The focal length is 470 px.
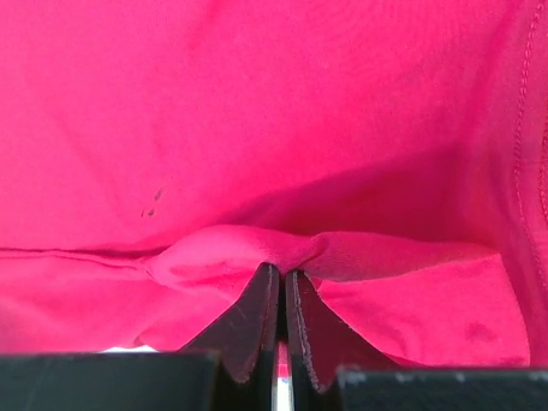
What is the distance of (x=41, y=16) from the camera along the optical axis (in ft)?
0.891

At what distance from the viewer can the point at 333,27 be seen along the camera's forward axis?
0.654ft

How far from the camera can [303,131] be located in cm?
22.5

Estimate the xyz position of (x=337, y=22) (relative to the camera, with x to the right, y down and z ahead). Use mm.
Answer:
(26, -76, 198)

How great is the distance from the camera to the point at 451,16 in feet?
0.582

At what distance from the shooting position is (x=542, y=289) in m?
0.198

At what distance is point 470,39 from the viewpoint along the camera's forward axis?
177 millimetres

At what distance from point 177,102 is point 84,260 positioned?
0.483 feet

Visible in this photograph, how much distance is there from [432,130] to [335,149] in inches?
1.75

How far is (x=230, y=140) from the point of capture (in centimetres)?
24.5

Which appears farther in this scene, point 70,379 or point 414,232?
point 414,232

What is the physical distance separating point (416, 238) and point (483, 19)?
0.316ft

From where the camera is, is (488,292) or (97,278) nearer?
(488,292)

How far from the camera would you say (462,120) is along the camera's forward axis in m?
0.190

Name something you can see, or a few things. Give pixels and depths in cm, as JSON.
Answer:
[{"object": "pink cloth", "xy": [254, 76], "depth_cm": 22.5}]

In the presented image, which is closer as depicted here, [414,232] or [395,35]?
[395,35]

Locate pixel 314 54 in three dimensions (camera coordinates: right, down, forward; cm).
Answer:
(1.8, -6.6, 20.8)

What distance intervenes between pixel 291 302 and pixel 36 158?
27.7cm
